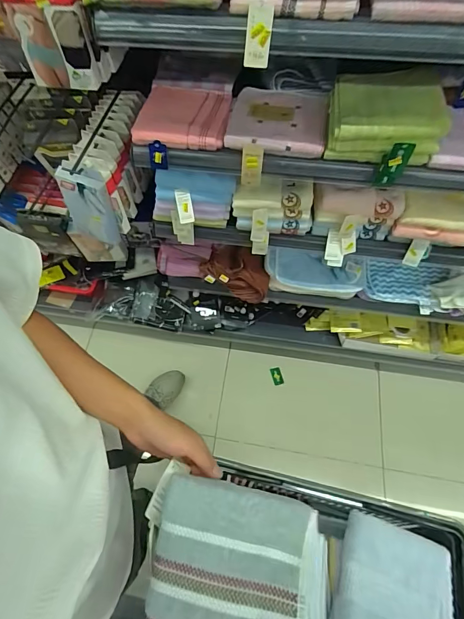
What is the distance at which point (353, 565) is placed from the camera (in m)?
0.595

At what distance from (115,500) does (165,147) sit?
634mm

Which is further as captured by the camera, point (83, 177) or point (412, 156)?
point (83, 177)

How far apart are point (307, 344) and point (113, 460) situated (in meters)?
1.073

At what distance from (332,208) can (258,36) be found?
42.0 cm

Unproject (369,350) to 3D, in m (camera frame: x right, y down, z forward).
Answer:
(0.527, 0.156, 1.452)

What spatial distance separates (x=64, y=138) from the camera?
2.756ft

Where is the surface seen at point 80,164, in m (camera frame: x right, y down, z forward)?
(-0.340, -0.324, 0.768)

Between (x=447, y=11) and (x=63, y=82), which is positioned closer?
(x=447, y=11)

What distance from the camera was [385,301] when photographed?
1184mm

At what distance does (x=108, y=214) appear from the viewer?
828 mm

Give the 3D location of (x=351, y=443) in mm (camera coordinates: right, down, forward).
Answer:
(459, 521, 1477)

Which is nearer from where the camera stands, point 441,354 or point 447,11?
point 447,11

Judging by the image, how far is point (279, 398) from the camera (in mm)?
1545

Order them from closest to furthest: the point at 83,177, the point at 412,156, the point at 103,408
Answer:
the point at 103,408 → the point at 412,156 → the point at 83,177

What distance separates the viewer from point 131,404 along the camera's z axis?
0.444 metres

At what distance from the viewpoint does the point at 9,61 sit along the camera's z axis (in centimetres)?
63.2

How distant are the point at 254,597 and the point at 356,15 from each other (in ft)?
2.338

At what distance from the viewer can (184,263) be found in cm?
114.2

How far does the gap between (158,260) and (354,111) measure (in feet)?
2.317

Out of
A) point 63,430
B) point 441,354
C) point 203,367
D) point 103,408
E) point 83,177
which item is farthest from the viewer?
point 203,367

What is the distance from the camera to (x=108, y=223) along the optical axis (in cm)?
85.8

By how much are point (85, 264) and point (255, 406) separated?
90.7cm
